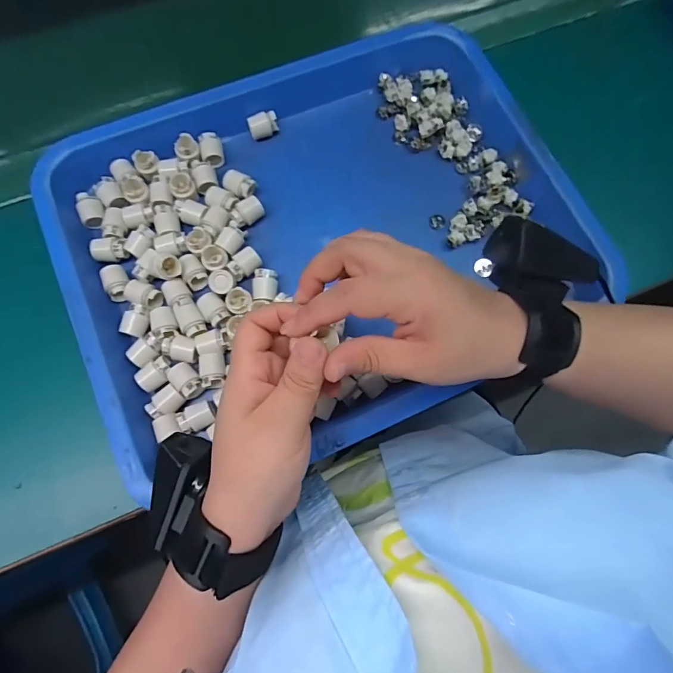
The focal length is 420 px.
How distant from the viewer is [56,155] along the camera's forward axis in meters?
0.37

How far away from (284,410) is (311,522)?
108 mm

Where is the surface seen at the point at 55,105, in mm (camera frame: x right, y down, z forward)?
(-645, -531, 968)

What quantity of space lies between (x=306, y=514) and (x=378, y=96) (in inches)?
15.99

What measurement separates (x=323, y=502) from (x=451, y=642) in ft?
0.44

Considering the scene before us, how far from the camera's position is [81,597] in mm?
805

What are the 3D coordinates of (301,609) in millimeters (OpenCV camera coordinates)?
(-17, 131, 202)

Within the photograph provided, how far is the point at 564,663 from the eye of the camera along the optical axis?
0.479 feet

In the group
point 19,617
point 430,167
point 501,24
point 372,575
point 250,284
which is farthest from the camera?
point 19,617

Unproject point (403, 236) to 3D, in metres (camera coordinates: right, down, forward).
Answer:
(0.063, -0.094, 0.396)

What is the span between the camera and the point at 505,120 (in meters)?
0.40

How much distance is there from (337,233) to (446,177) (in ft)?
0.40

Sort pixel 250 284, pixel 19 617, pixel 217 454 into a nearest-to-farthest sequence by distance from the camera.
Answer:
pixel 217 454
pixel 250 284
pixel 19 617

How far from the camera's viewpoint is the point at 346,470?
38.9 centimetres

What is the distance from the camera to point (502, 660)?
0.577ft

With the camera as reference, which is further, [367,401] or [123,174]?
[123,174]

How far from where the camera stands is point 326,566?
0.22m

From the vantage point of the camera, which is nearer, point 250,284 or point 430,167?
point 250,284

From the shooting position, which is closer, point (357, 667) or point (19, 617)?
point (357, 667)

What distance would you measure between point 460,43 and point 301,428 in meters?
0.41

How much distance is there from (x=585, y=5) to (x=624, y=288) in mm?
360

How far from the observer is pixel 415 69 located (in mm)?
437

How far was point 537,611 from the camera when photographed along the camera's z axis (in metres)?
0.16
